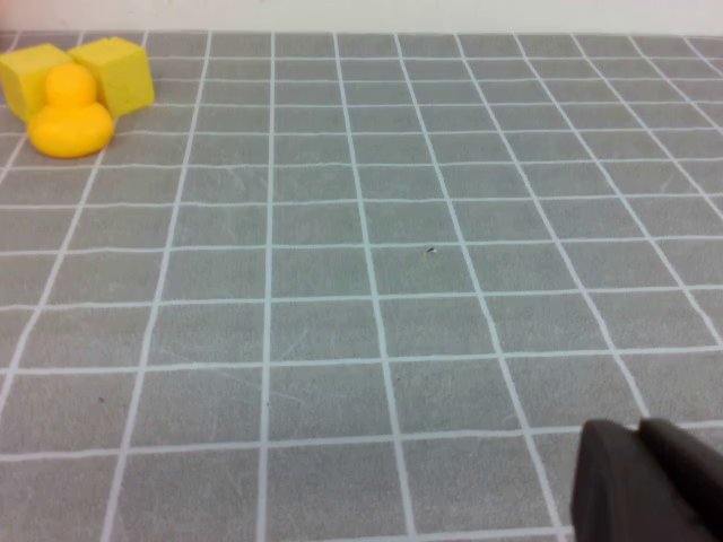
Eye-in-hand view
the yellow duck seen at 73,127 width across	1.6 inches
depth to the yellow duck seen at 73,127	15.6 inches
